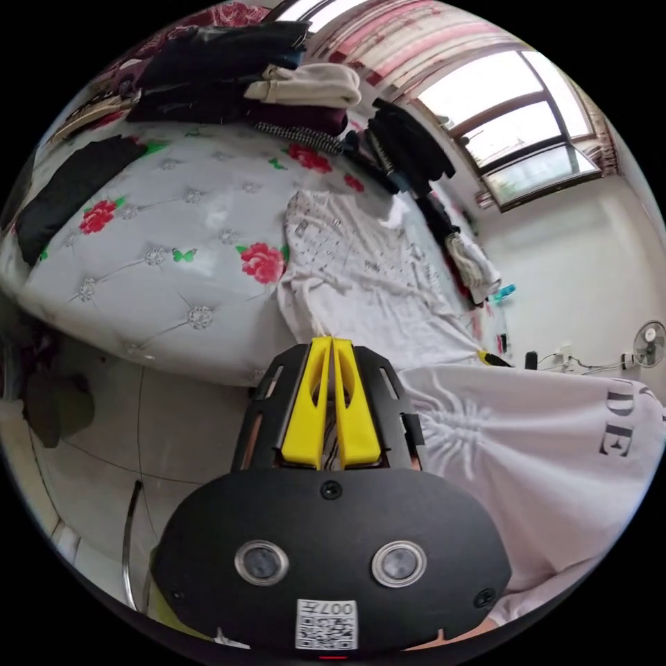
<question>The point at column 180, row 352 or the point at column 271, row 291, farther from camera?</question>
<answer>The point at column 271, row 291.</answer>
<question>I need the actual distance from the point at column 314, row 511 to the point at column 489, row 231, not the on-screen one.</question>
<answer>Somewhere around 277.9 cm.</answer>
<question>Does the point at column 314, row 511 lie beyond 9.1 cm of the camera?</question>
<answer>Nope.</answer>
<question>How far does the point at column 489, row 231 lie from the point of view of this shot?</question>
<answer>Depth: 167.5 cm.</answer>
<question>Range to the point at column 182, row 260?</question>
<answer>Maybe 21.6 cm.</answer>
